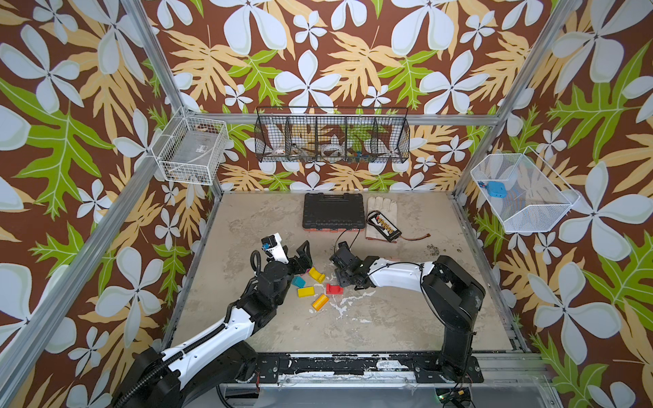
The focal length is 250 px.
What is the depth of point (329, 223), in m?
1.045
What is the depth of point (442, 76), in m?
0.845
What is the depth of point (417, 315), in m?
0.865
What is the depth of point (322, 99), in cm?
90.3
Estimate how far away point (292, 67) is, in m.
0.819
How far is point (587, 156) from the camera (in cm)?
62.9
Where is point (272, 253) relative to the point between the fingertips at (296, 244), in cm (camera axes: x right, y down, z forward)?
-5.3, 1.3, -11.0
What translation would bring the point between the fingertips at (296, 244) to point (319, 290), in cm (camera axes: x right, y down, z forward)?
6.9, 18.2, 11.4
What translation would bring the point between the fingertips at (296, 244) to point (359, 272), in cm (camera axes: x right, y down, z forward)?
18.4, 6.6, -11.6
